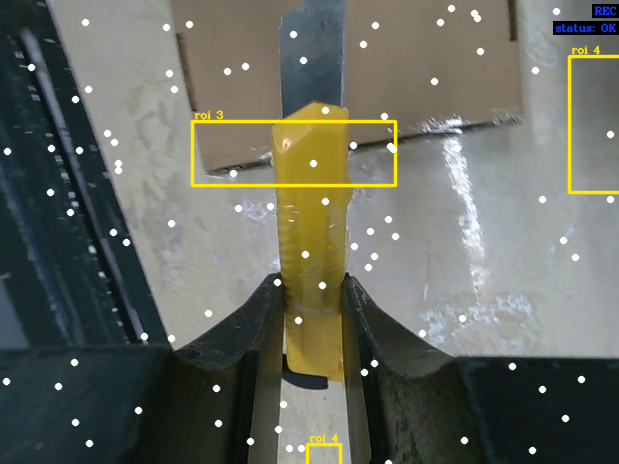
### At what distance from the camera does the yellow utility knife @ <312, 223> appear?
~0.123 meters

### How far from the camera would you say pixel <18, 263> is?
~0.351 meters

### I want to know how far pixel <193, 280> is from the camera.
~0.320 meters

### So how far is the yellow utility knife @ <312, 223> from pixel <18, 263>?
~0.361 meters

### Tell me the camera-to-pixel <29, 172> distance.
~0.331 meters

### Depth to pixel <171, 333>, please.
~0.338 meters

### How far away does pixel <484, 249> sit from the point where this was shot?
~0.259 meters

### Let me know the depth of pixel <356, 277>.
~0.285 meters

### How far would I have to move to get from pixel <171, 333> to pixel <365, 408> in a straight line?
~0.303 meters

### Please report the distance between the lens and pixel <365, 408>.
~0.073 meters

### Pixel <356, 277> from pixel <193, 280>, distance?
~0.139 meters

